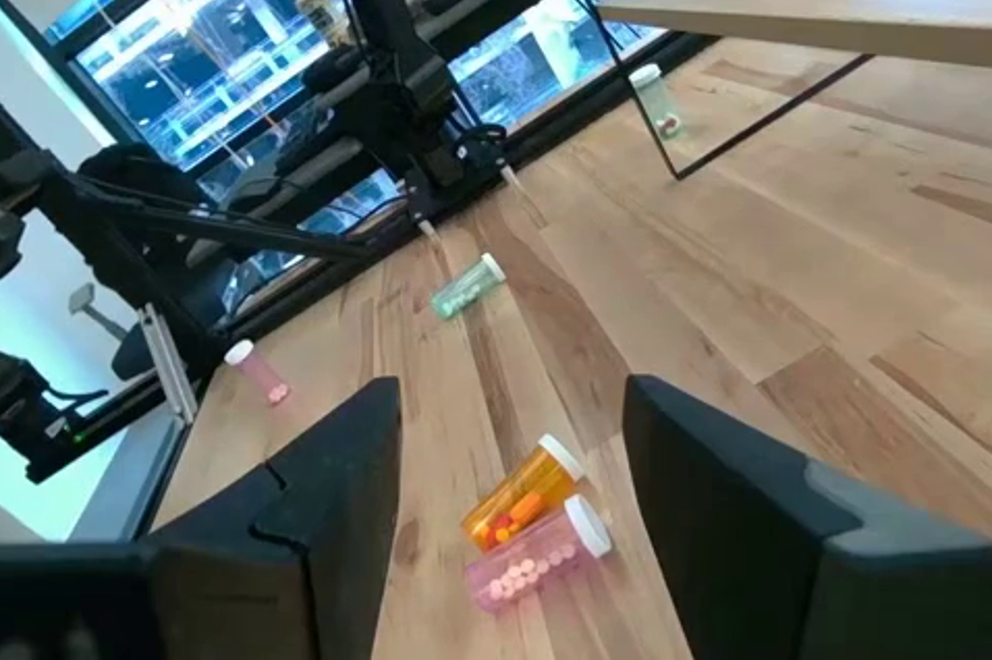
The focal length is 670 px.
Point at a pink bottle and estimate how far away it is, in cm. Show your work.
Location: (563, 542)
Opposite edges: (520, 533), (551, 580)
Span in the image = sqrt((551 - 520)^2 + (580 - 533)^2) = 56 px
Physical span ≈ 2.5 cm
Distance = focal length * physical span / span in the image = 670 * 2.5 / 56 = 29.9 cm
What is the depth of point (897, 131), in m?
0.404
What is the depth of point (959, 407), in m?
0.252
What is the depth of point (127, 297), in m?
0.749
